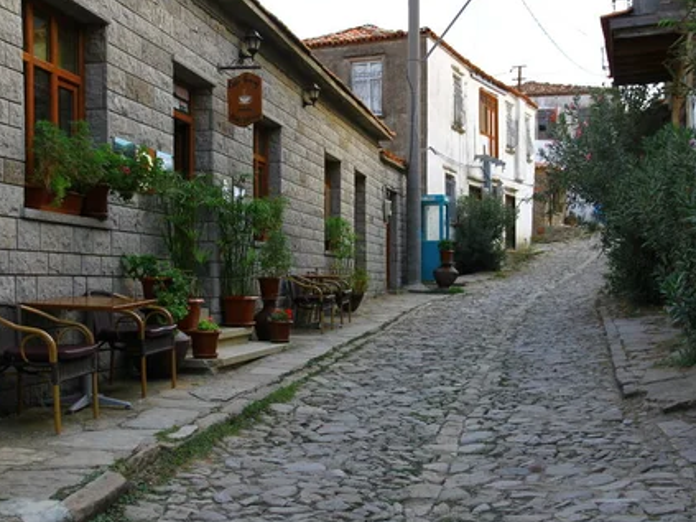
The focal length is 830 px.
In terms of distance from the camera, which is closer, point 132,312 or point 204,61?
point 132,312

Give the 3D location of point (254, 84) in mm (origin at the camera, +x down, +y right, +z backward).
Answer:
(-1865, -991, -8843)

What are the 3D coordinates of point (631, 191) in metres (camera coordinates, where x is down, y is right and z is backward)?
(-0.83, 3.38, -9.78)

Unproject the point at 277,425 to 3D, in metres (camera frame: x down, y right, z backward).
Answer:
(1.20, -0.52, -6.04)

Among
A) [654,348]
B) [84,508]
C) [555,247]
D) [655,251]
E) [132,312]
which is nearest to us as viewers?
[84,508]

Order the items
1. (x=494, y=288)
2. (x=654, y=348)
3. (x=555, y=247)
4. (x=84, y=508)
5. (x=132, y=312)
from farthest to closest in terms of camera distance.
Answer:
(x=555, y=247), (x=494, y=288), (x=654, y=348), (x=132, y=312), (x=84, y=508)

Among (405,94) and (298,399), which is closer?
(298,399)

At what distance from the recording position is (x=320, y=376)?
7.90 meters

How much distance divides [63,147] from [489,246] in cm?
1606

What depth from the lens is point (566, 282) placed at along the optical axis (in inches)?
702

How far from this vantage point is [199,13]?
8.70 meters

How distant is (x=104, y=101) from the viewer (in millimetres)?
6808

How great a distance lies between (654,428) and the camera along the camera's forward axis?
5.44 meters

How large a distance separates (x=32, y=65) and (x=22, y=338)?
212 cm

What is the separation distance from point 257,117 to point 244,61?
120 centimetres

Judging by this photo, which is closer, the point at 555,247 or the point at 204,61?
the point at 204,61

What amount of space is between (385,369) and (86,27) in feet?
13.7

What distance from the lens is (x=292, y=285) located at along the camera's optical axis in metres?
11.0

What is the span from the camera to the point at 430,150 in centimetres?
2056

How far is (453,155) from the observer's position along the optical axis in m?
22.4

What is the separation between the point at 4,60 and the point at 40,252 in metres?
1.33

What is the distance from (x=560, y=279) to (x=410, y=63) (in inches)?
232

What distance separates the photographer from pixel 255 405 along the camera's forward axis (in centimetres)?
629
